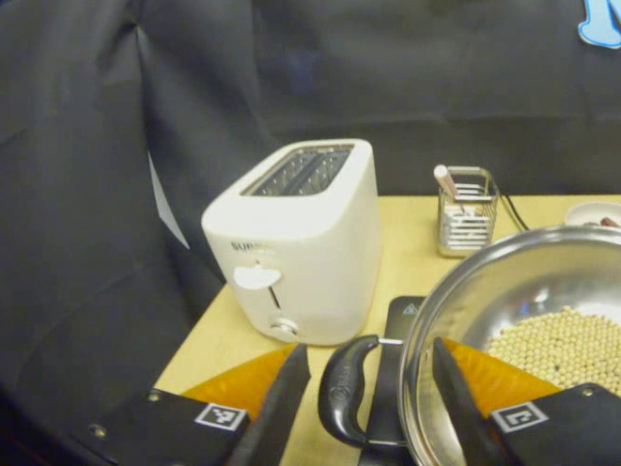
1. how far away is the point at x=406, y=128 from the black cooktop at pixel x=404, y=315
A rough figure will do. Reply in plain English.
I get 16 inches.
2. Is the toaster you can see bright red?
No, it's white.
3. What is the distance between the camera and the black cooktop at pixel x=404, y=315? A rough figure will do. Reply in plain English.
10 inches or so.
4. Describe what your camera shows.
Two orange-and-black gripper fingers reach toward the black handle of a metal pan holding pale round beans, with a toaster and a wire utensil holder on the table behind, against a dark backdrop.
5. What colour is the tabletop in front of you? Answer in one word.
Yellow
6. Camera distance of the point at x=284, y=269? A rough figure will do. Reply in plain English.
Close to 9 inches.
